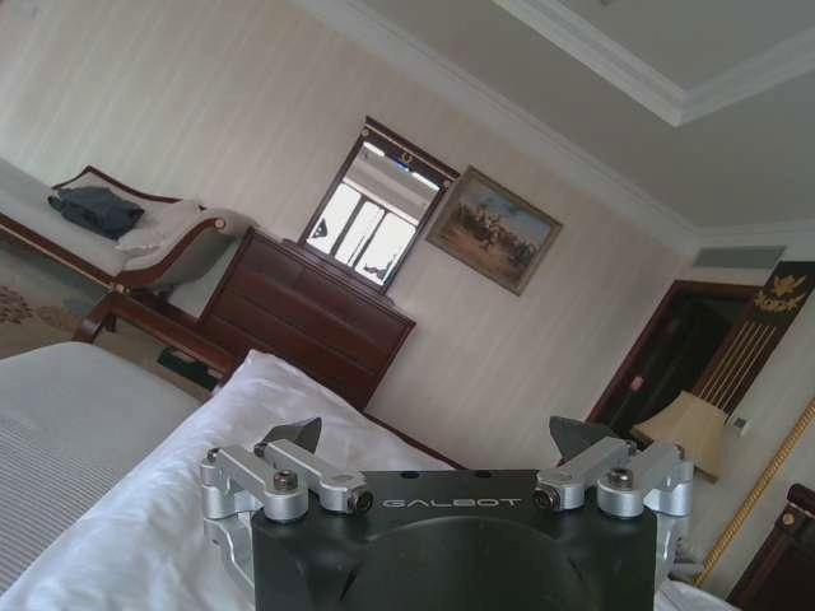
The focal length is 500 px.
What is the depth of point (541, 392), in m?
3.75
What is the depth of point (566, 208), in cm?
361.6
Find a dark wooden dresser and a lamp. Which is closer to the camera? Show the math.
Dark wooden dresser: at (282, 302), depth ~ 304.0 cm
Lamp: at (692, 423), depth ~ 238.8 cm
Compare the depths: 238.8 < 304.0
Answer: lamp
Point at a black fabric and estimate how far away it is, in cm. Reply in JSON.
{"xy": [94, 209], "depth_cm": 280.0}
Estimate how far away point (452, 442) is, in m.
3.73
